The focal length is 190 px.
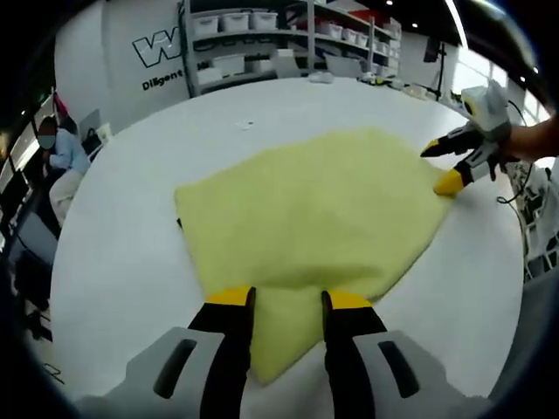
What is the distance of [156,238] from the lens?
0.526 ft

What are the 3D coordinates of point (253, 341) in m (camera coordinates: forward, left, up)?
(0.097, 0.019, -0.086)

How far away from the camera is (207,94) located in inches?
26.92

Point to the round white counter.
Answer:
(113, 262)

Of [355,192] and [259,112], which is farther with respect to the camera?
[259,112]

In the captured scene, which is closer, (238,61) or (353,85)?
(353,85)

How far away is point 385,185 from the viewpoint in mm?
198

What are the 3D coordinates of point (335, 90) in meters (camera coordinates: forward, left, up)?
(0.630, -0.216, 0.489)

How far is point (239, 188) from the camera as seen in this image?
0.197 meters

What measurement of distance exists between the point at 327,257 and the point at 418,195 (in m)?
0.154

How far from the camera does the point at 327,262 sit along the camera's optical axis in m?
0.135

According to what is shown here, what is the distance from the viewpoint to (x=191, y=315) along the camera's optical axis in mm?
112

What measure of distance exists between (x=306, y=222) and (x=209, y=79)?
1999 mm

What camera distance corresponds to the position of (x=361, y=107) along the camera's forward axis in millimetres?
449

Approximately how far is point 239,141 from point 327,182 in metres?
0.173

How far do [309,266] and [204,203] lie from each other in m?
0.123

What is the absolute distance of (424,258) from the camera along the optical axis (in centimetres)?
13.5

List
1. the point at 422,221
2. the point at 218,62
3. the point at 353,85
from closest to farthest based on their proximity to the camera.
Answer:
the point at 422,221 < the point at 353,85 < the point at 218,62
